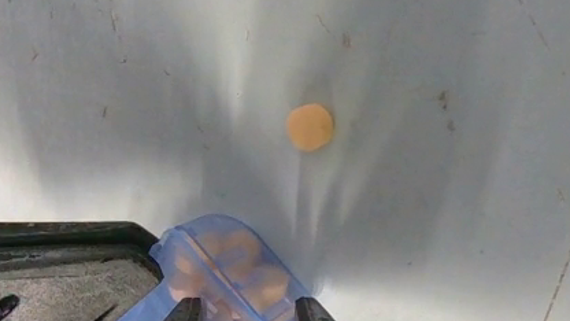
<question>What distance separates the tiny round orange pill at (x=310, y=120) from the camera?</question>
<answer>13 cm</answer>
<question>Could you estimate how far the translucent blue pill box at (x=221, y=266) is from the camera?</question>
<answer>15 cm</answer>
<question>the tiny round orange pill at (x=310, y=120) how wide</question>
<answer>1 cm</answer>
